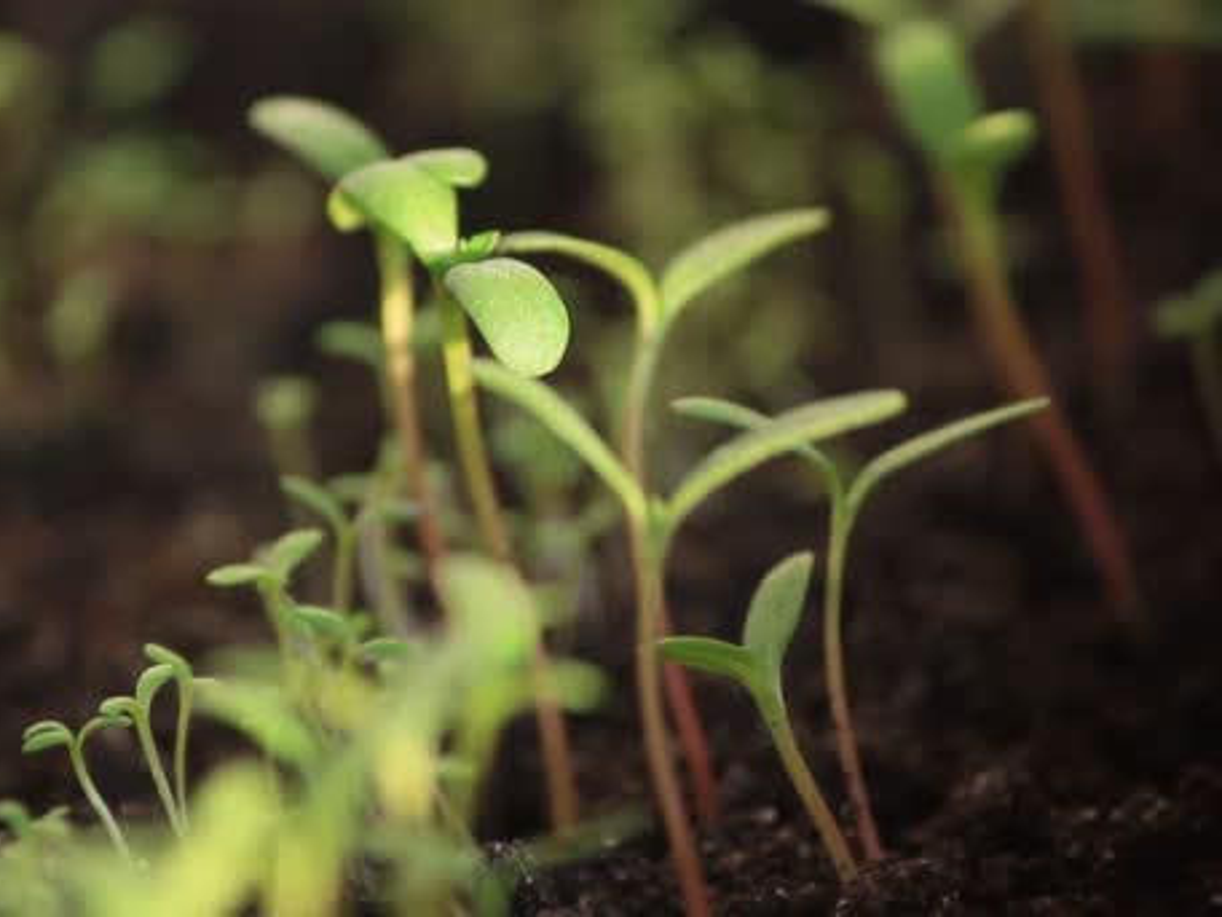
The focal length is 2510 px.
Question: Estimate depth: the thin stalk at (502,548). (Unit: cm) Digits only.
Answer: 22.1

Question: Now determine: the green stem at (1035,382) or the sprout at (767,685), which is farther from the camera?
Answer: green stem

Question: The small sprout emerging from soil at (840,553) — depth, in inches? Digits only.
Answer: 8.2

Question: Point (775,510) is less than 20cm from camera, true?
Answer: No

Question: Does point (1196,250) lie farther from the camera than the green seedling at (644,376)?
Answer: Yes

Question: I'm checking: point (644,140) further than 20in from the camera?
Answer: No

